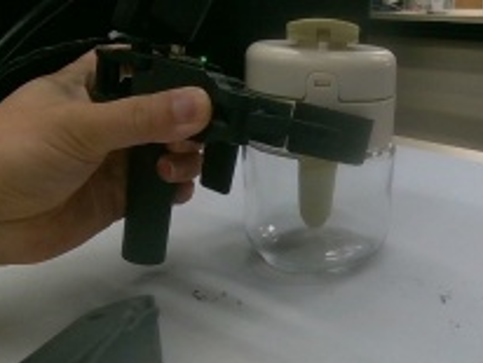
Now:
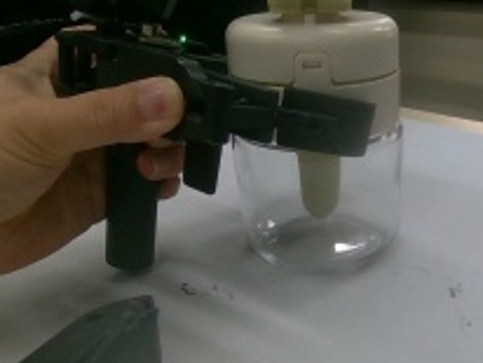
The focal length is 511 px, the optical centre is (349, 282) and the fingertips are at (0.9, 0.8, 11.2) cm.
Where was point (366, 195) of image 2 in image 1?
[357, 210]
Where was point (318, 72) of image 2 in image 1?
[327, 90]
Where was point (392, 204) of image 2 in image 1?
[383, 217]
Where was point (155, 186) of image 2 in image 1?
[172, 188]
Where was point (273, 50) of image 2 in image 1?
[289, 69]
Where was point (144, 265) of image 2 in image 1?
[157, 262]
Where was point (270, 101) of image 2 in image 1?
[285, 112]
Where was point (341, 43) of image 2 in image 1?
[348, 66]
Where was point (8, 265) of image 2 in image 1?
[46, 253]
